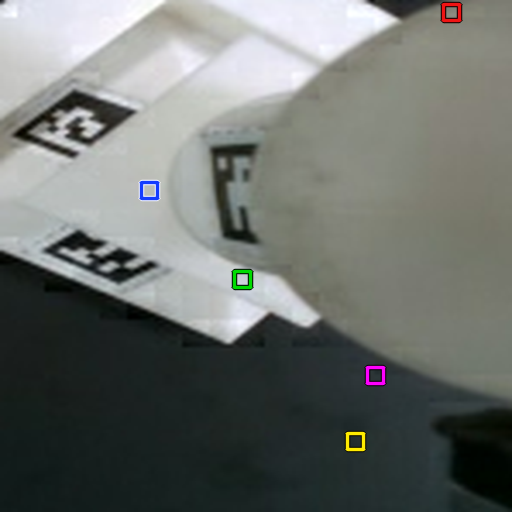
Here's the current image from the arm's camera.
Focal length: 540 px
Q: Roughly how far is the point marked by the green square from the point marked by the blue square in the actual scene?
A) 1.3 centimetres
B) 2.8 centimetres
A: B) 2.8 centimetres
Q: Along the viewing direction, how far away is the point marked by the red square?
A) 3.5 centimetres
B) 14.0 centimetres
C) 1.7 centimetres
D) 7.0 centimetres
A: D) 7.0 centimetres
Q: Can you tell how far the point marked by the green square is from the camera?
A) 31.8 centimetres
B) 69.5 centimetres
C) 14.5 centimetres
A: C) 14.5 centimetres
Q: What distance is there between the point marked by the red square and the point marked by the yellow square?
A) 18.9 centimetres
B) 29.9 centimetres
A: A) 18.9 centimetres
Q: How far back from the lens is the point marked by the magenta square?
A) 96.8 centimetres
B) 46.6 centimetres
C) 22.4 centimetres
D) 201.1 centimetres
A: C) 22.4 centimetres
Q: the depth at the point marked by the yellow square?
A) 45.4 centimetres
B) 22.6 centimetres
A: B) 22.6 centimetres
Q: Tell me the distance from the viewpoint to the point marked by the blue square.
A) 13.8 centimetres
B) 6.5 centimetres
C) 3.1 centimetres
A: A) 13.8 centimetres
